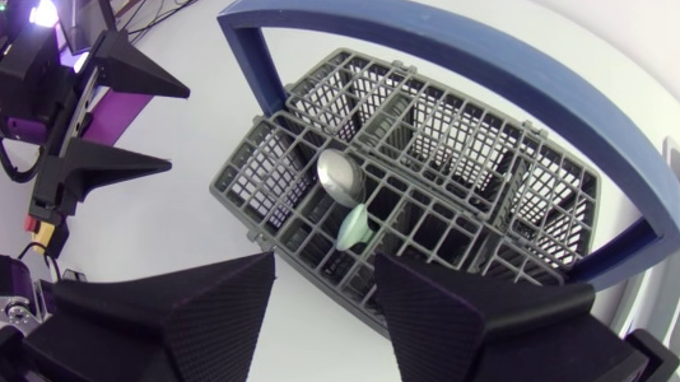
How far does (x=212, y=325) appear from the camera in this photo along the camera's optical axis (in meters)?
0.061

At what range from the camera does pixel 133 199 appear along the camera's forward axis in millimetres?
348

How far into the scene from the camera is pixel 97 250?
32.7cm

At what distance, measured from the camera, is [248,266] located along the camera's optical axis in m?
0.089

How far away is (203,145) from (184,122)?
2.92 inches

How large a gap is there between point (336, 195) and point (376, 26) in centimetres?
9.4

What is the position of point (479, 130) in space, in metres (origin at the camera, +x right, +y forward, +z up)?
(0.085, 0.159, 0.036)

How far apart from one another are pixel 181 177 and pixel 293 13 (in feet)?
1.061

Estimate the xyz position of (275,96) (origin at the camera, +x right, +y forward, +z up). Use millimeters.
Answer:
(-42, 182, 63)

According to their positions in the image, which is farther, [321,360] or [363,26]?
[321,360]

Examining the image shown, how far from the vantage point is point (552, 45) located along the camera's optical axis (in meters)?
0.325

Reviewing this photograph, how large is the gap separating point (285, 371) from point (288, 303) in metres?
0.067

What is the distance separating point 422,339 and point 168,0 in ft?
3.679

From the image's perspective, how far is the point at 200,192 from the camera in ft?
1.068

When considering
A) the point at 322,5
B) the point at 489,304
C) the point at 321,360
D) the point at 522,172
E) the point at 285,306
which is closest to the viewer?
the point at 489,304

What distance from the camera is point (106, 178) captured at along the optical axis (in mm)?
152

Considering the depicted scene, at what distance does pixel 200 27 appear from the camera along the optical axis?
0.523 meters

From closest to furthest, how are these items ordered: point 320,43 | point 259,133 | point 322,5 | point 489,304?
point 489,304 → point 322,5 → point 259,133 → point 320,43

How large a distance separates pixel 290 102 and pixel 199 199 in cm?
20.2

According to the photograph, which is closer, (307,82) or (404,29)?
(404,29)

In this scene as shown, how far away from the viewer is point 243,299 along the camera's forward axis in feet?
0.272

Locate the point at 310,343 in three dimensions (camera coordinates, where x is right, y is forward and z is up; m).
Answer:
(-0.026, 0.235, -0.137)

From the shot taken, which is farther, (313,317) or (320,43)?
(320,43)
